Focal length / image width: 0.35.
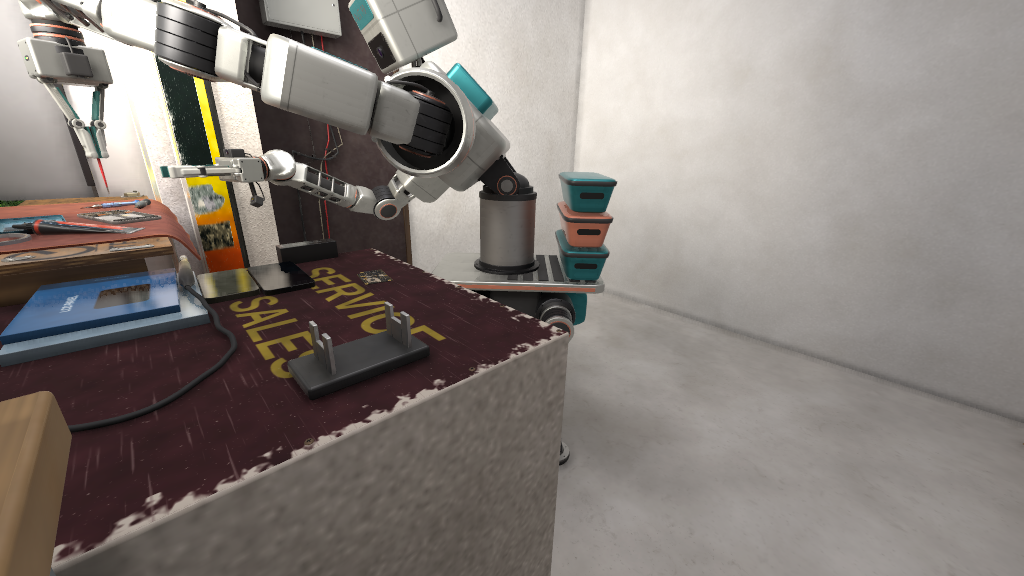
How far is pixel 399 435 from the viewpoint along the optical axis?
307 mm

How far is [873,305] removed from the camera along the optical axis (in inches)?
64.12

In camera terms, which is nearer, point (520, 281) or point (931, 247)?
point (520, 281)

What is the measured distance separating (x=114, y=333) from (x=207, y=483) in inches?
10.77

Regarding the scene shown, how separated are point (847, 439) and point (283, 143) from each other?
7.251ft

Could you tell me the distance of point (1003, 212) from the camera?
1331mm

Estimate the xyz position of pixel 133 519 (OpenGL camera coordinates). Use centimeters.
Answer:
(-20.3, -12.4, -21.0)

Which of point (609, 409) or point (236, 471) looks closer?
point (236, 471)

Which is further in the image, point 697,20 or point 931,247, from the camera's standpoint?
point 697,20

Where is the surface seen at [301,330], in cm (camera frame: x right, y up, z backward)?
(-22.9, -4.6, -42.6)

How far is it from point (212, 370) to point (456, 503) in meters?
0.251

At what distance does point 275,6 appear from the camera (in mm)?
1261

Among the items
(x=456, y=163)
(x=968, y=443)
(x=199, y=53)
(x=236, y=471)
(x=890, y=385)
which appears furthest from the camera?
(x=890, y=385)

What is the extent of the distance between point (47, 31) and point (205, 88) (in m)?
0.391

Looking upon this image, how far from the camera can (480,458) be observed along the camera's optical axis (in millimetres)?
384

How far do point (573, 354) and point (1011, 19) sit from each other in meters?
1.828

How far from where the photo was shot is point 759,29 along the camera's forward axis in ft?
5.594

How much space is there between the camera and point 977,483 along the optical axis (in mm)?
1137

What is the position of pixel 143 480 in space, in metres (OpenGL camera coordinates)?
(-0.221, -0.115, -0.234)

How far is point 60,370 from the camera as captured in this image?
0.343 meters

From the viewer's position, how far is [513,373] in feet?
1.263

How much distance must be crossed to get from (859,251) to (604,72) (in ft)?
5.138

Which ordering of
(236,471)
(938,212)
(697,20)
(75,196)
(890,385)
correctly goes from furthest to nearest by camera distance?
(697,20), (890,385), (938,212), (75,196), (236,471)
